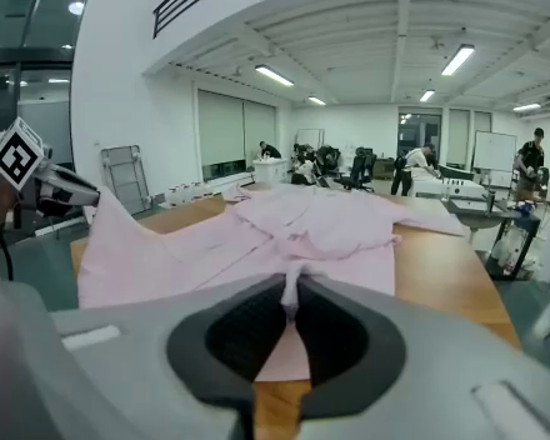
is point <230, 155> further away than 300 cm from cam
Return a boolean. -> True
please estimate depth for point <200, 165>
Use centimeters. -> 399.8 cm.
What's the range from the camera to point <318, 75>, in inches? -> 135.8 in.
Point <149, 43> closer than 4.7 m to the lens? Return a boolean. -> True
